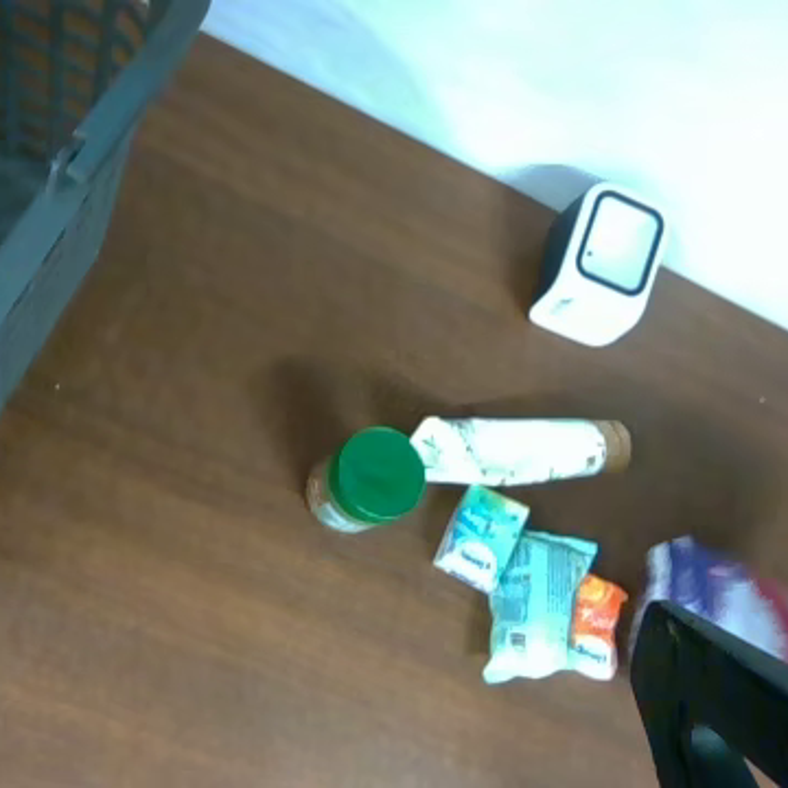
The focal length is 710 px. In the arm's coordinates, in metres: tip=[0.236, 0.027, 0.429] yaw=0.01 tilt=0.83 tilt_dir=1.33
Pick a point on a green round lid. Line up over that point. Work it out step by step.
Green round lid: pixel (377, 467)
Spot straight below the gripper: (117, 646)
Error right in the image: about 0.165 m
Error up in the image: about 0.122 m
Image right, in the arm's axes = (cos(yaw), sin(yaw)) = (cos(0.01), sin(0.01)) = (1.000, 0.010)
Image up, in the arm's axes = (-sin(yaw), cos(yaw)) = (-0.010, 1.000)
Move = error right * image right + error up * image up = 0.165 * (1.000, 0.010) + 0.122 * (-0.010, 1.000) = (0.164, 0.124) m
Goal = tip + move = (0.236, 0.027) + (0.164, 0.124) = (0.400, 0.151) m
Distance to move = sqrt(0.164^2 + 0.124^2) = 0.206 m
Lined up already (within 0.02 m)? 0.206 >= 0.02, so no
